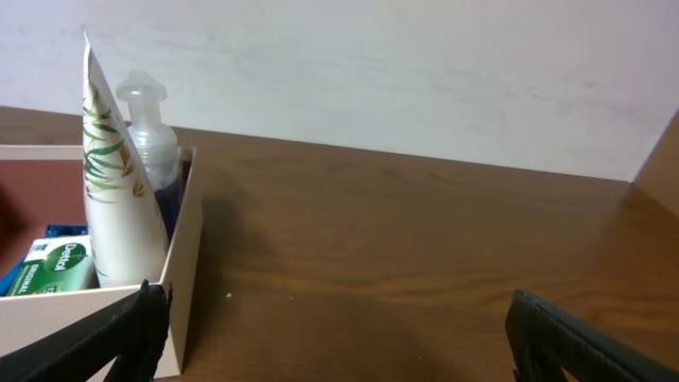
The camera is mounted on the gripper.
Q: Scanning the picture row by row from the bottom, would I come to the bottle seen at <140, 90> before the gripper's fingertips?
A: no
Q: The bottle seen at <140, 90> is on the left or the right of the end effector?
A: left
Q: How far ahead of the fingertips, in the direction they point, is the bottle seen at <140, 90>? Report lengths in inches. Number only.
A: 7.9
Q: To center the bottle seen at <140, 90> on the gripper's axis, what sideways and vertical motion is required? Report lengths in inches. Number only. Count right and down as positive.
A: (-6.0, -1.2)
